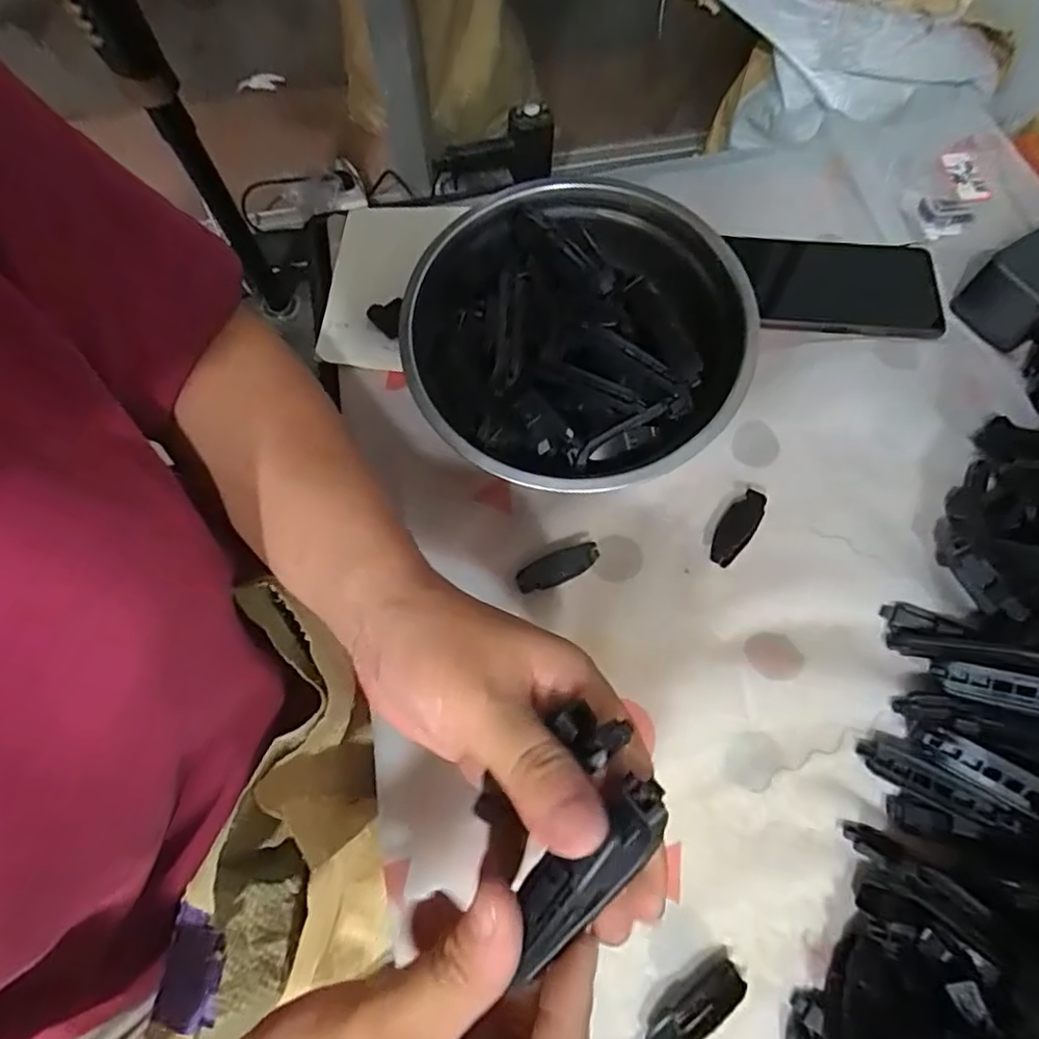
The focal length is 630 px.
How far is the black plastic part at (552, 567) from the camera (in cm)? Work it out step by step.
Edges: (517, 586), (597, 546)
True size ≈ 5.4 cm
Size in pixels = √((597 − 517)² + (586 − 546)²) = 89 px
Distance from the camera = focal length × true size ÷ size in pixels = 630 × 5.4 ÷ 89 = 38.2 cm
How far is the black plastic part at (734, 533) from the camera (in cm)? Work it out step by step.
Edges: (760, 491), (714, 563)
True size ≈ 5.2 cm
Size in pixels = √((760 − 714)² + (563 − 491)²) = 85 px
Distance from the camera = focal length × true size ÷ size in pixels = 630 × 5.2 ÷ 85 = 38.5 cm
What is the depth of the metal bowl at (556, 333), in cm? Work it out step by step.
Edges: (398, 333), (759, 333)
True size ≈ 22.8 cm
Size in pixels = 759 − 398 = 361 px
Distance from the camera = focal length × true size ÷ size in pixels = 630 × 22.8 ÷ 361 = 39.8 cm
